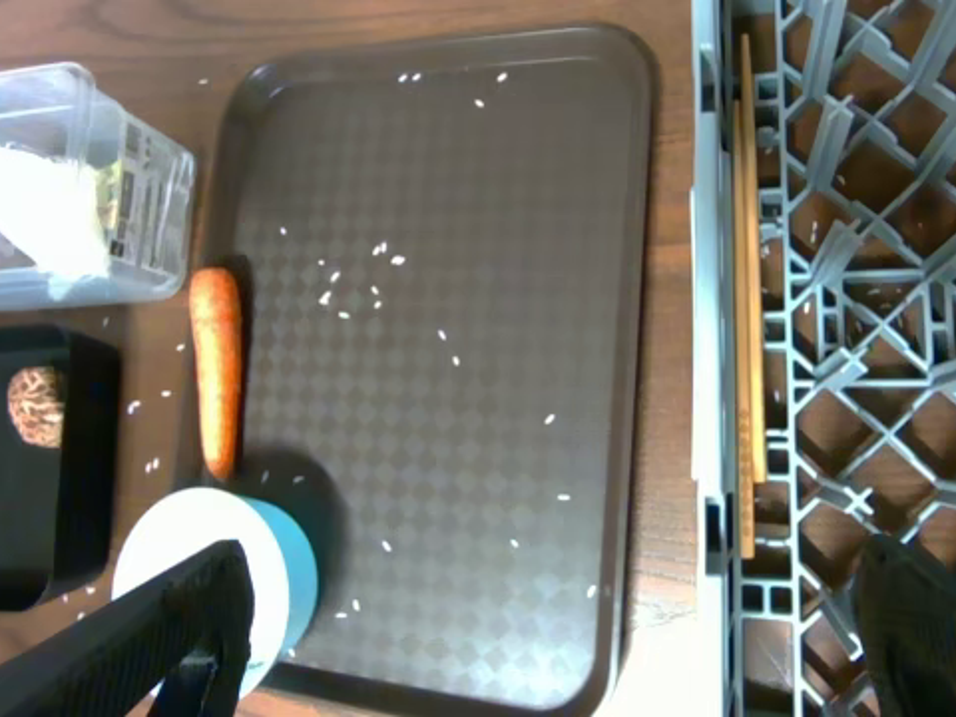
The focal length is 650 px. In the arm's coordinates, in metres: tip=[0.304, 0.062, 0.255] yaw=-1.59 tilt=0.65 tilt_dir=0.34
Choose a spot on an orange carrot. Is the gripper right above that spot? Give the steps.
Orange carrot: at (216, 297)
Going straight down, the gripper lands at: (688, 504)
Offset right in the image: about -0.291 m
Offset up in the image: about 0.124 m
Image right, in the arm's axes = (cos(yaw), sin(yaw)) = (cos(-1.59), sin(-1.59)) = (-0.019, -1.000)
Image up, in the arm's axes = (-sin(yaw), cos(yaw)) = (1.000, -0.019)
Move = offset right * image right + offset up * image up = -0.291 * (-0.019, -1.000) + 0.124 * (1.000, -0.019) = (0.130, 0.289) m
Target = tip + move = (0.304, 0.062) + (0.130, 0.289) = (0.434, 0.351) m
Distance to move = sqrt(0.130^2 + 0.289^2) = 0.317 m
Lined up (within 0.02 m)? 0.317 >= 0.02, so no
